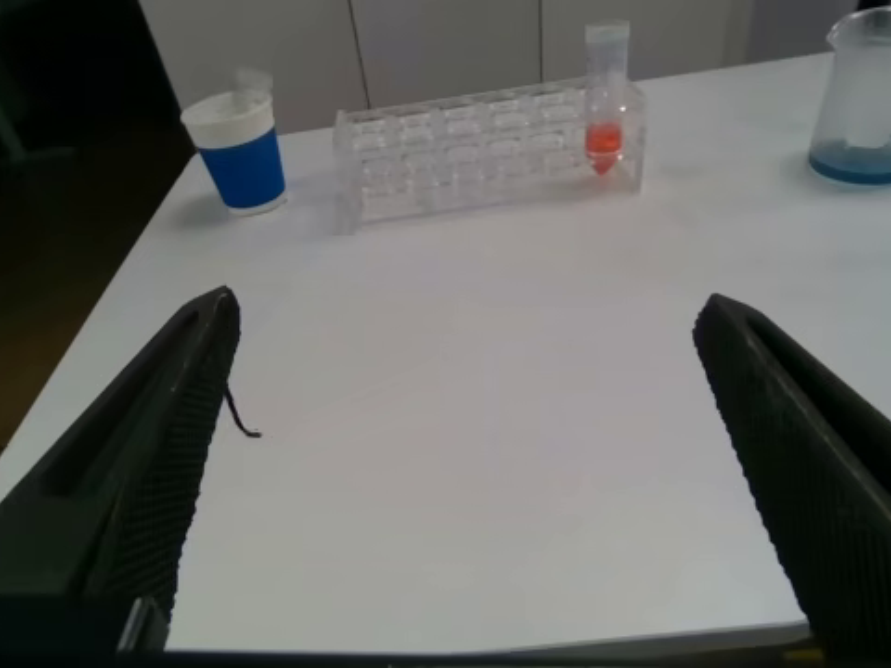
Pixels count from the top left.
the blue-banded white cup at (229, 119) max extent - 4 inches.
